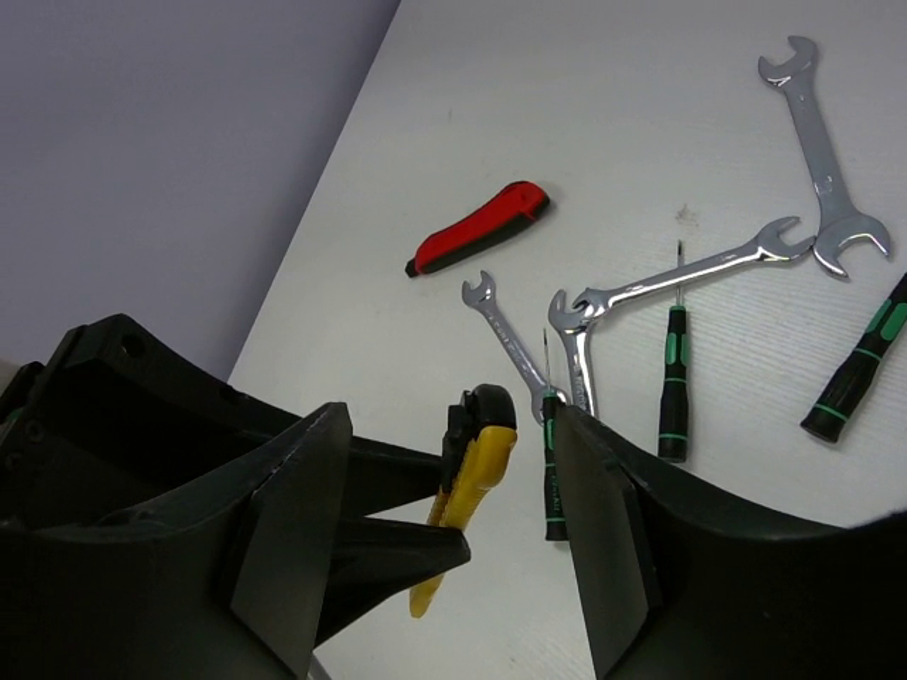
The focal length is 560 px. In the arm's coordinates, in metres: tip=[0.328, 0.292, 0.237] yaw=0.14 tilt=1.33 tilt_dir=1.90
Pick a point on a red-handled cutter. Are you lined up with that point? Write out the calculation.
Red-handled cutter: at (475, 227)
Going straight down, the gripper lands at: (459, 419)
Gap right in the picture ≈ -0.140 m, after correcting for the viewing angle (in raw pixels, the point is right of the landing spot)
Gap up in the picture ≈ 0.233 m
Picture right, in the arm's axes = (cos(yaw), sin(yaw)) = (cos(0.14), sin(0.14)) = (0.990, 0.140)
Picture up, in the arm's axes = (-sin(yaw), cos(yaw)) = (-0.140, 0.990)
Move = gap right * picture right + gap up * picture up = -0.140 * (0.990, 0.140) + 0.233 * (-0.140, 0.990) = (-0.171, 0.211) m
New position = tip + move = (0.328, 0.292) + (-0.171, 0.211) = (0.157, 0.503) m
Length of the move = sqrt((-0.171)^2 + 0.211^2) = 0.272 m
Lined up (within 0.02 m)? 0.272 >= 0.02, so no
